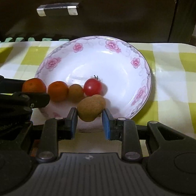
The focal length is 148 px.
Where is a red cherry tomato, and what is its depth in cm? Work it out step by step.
Position in the image: (92, 87)
Edges: (84, 93), (101, 82)
Size in pixels = sqrt((101 - 84)**2 + (93 - 82)**2) = 20 px
Actual size ~ 3.0 cm
Distance from the camera = focal length * actual size / size in pixels = 148 * 3.0 / 20 = 22.2 cm
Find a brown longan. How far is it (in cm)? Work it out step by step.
Position in the image: (91, 108)
Edges: (84, 98), (98, 116)
Size in pixels = sqrt((98 - 84)**2 + (116 - 98)**2) = 23 px
Actual size ~ 2.3 cm
Distance from the camera = focal length * actual size / size in pixels = 148 * 2.3 / 23 = 14.8 cm
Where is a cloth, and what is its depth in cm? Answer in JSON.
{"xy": [186, 82], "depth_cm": 21.4}
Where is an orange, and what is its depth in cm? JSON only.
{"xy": [34, 85], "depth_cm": 17.2}
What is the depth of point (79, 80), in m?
0.250
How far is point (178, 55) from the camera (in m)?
0.250
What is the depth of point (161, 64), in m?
0.246
